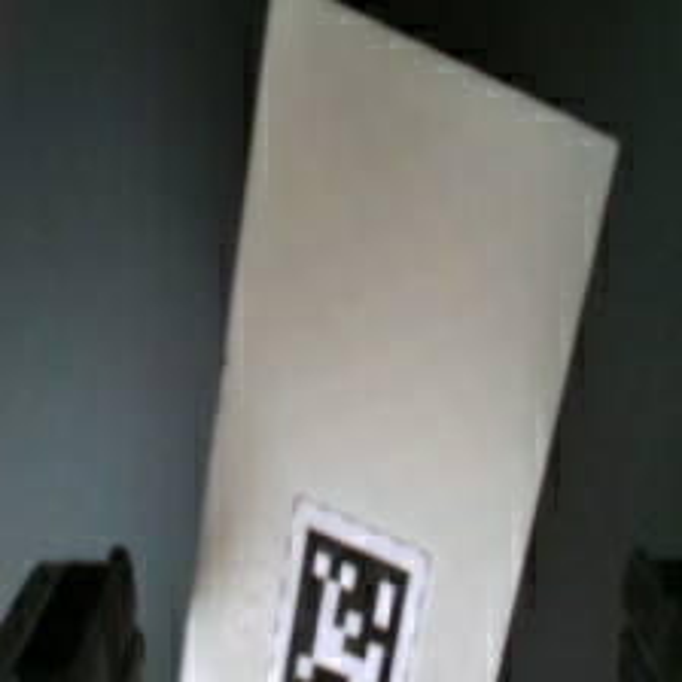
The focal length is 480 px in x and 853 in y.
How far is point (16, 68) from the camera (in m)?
0.110
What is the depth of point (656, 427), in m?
0.118
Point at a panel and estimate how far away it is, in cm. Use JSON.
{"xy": [397, 336], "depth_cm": 8.6}
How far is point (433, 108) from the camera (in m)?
0.081
